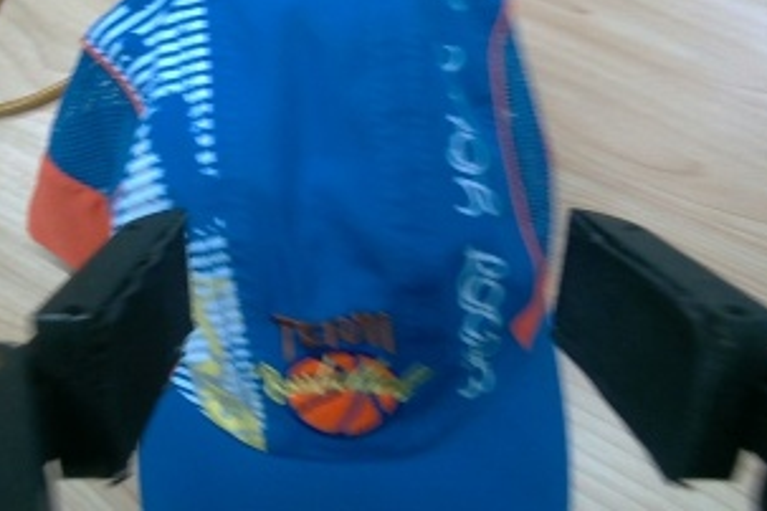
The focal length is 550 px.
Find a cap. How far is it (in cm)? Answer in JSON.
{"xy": [297, 102], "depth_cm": 13.8}
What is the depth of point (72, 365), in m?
0.06
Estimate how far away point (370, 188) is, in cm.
13.5
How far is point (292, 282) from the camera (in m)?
0.14
